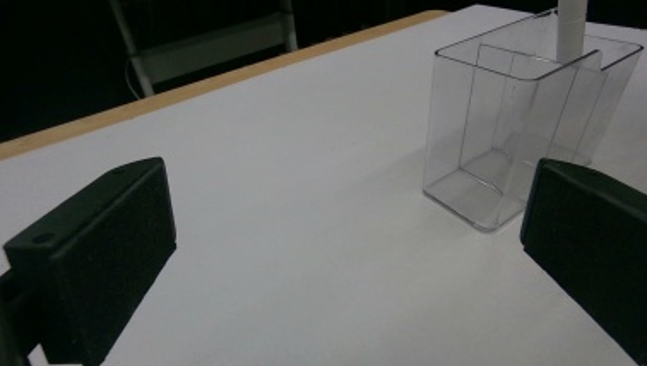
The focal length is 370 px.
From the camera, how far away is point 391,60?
1.635 feet

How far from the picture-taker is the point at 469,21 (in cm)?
60.9

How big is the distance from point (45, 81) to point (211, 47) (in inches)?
29.78

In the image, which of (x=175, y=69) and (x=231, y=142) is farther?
(x=175, y=69)

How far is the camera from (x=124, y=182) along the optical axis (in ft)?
0.252

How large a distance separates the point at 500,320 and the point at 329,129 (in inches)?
9.06

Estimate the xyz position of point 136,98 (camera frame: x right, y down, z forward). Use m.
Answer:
(-0.910, -0.411, 1.784)

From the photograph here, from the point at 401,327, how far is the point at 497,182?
102mm

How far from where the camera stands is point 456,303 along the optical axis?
19.8 cm

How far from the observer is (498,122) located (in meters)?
0.203

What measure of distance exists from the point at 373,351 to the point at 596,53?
0.642 feet

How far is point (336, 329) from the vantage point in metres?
0.193

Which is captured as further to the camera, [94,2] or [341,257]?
[94,2]

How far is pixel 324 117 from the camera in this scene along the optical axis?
384 mm

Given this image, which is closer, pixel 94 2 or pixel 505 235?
pixel 505 235

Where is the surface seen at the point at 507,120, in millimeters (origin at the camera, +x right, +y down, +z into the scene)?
(98, -33, 199)

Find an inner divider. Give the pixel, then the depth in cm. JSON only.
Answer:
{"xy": [524, 122], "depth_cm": 19.3}

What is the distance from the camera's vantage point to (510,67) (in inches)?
9.13
